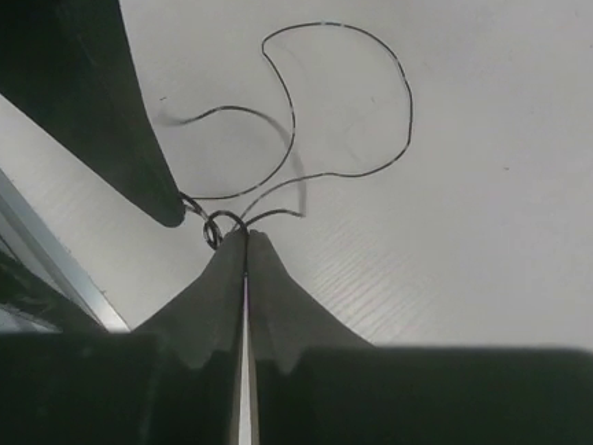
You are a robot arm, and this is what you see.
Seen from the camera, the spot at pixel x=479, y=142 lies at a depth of 37.3 centimeters.
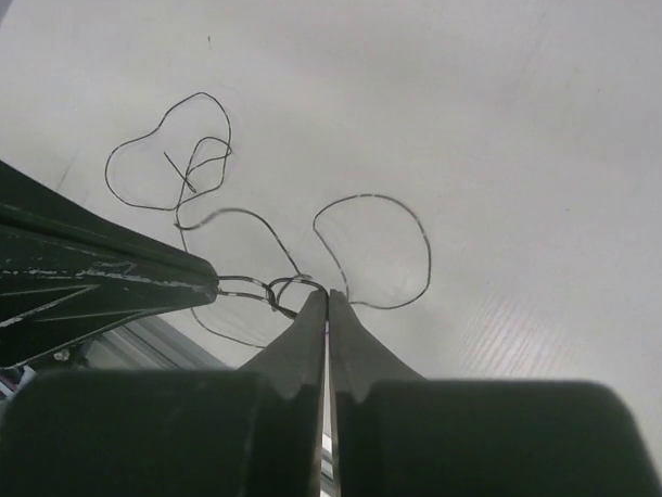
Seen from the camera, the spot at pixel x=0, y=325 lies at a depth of 13.4 centimeters.
